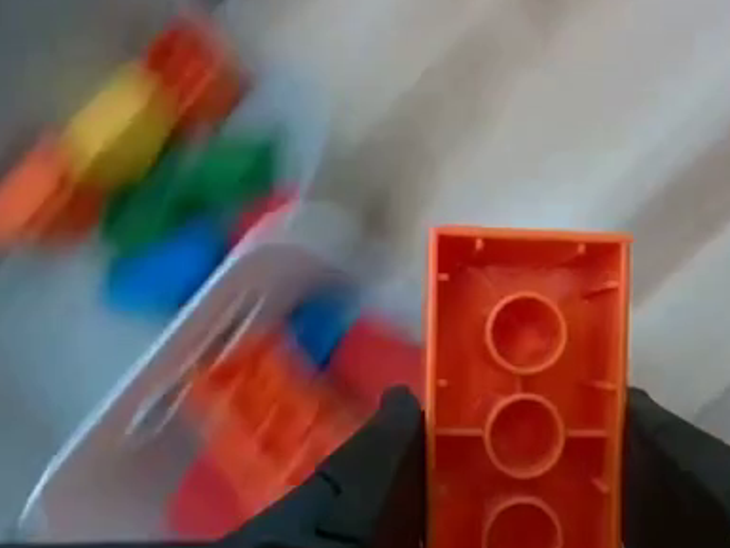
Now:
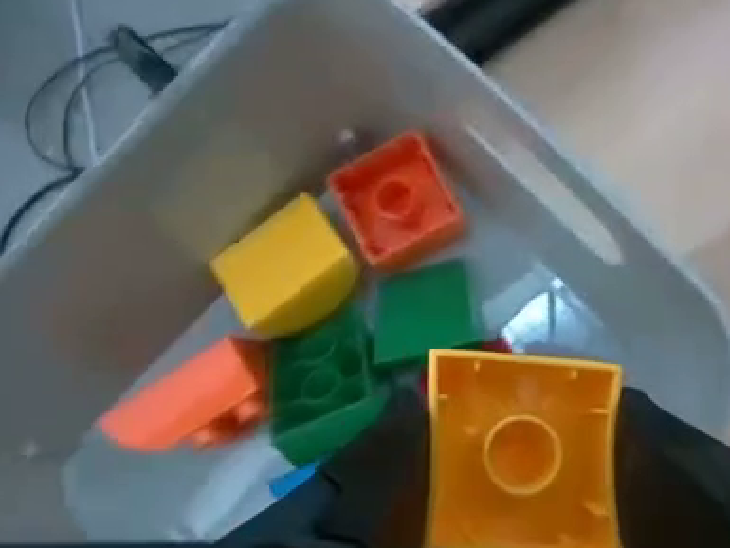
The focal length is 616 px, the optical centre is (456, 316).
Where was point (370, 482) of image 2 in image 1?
on the gripper
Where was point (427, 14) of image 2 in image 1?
out of view
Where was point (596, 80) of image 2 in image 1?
out of view
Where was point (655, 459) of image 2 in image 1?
on the gripper
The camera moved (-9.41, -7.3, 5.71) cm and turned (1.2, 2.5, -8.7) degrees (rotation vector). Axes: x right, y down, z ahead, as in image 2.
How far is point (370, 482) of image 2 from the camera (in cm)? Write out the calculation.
In image 1: it moves with the camera, so can't triangulate
Depth ≈ 7.1 cm
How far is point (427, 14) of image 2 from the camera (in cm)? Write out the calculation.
In image 1: out of view, so can't triangulate
Depth ≈ 20.5 cm
